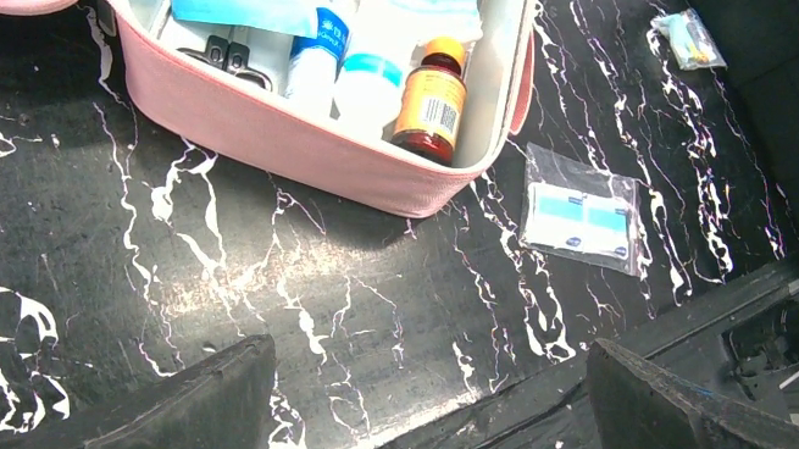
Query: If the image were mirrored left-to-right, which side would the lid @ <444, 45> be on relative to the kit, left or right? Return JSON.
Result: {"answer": "left"}
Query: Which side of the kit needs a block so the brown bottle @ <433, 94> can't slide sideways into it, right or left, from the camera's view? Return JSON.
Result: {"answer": "right"}
